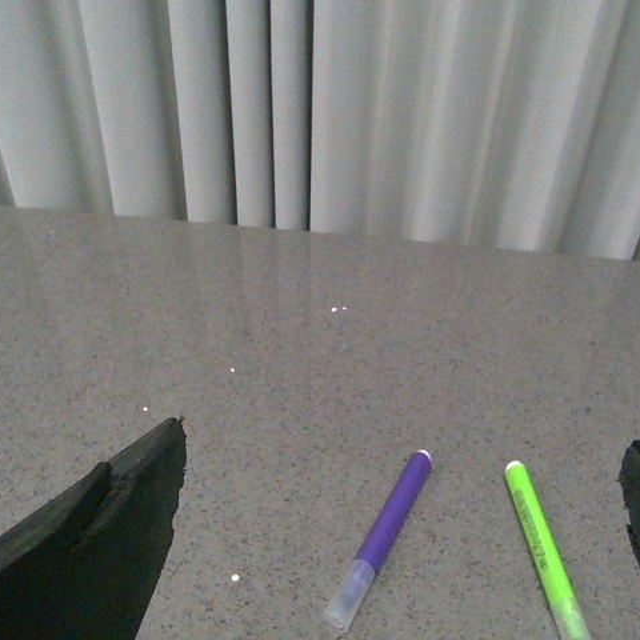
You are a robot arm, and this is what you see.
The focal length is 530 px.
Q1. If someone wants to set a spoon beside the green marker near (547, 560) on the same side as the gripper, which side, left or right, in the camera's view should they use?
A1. Left

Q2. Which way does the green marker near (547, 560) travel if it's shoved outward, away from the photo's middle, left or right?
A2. Right

